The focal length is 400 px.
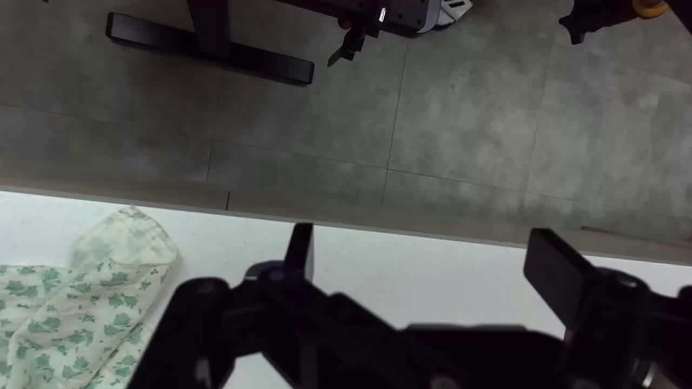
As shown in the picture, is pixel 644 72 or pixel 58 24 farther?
pixel 644 72

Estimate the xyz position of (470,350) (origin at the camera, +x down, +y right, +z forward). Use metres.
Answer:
(0.035, 0.027, 0.089)

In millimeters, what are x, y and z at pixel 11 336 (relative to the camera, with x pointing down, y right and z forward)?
(140, -336, 396)

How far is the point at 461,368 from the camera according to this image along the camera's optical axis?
3.16 inches

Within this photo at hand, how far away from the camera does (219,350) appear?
0.102 metres

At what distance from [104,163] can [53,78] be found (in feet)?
0.878

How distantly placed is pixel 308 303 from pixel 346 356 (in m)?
0.018

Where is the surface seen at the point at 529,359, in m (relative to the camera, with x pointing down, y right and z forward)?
(0.036, 0.040, 0.087)

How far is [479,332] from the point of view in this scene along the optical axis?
0.096 m

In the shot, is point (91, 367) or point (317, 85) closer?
point (91, 367)

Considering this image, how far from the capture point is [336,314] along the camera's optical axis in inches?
3.58

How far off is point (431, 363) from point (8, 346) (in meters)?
0.459

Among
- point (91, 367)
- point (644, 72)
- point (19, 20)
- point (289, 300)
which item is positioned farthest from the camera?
point (644, 72)

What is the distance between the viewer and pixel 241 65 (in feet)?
3.973

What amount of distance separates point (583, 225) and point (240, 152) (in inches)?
57.22

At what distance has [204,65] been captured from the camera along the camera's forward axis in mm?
1238

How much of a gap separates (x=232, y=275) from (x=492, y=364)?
40.3 centimetres

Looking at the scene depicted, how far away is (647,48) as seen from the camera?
1.703m

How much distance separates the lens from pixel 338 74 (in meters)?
1.358

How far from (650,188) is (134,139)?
6.890ft

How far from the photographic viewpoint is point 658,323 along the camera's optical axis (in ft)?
0.367

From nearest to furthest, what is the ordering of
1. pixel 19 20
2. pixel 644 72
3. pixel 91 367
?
pixel 91 367 → pixel 19 20 → pixel 644 72

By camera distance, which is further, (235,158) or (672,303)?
(235,158)
